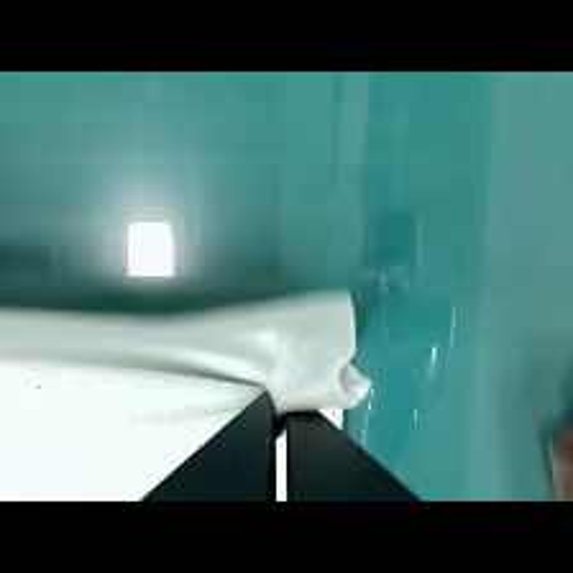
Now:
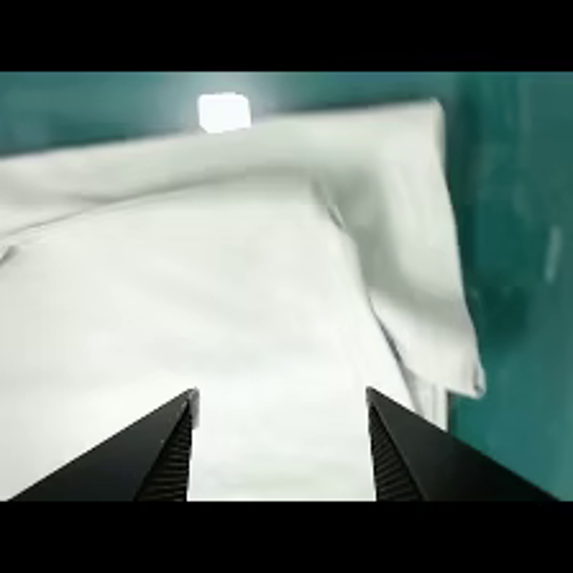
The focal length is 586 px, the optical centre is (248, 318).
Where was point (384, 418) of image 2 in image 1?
on the gripper
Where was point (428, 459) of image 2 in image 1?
on the gripper
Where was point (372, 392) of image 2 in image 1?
on the gripper
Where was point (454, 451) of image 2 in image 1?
on the gripper
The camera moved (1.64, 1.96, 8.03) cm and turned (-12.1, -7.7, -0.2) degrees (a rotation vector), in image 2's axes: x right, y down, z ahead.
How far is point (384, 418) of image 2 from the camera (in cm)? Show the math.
Same point in image 1: it moves with the camera, so can't triangulate
Depth ≈ 14.2 cm
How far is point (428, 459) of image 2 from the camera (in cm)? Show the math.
Same point in image 1: it moves with the camera, so can't triangulate
Depth ≈ 11.9 cm
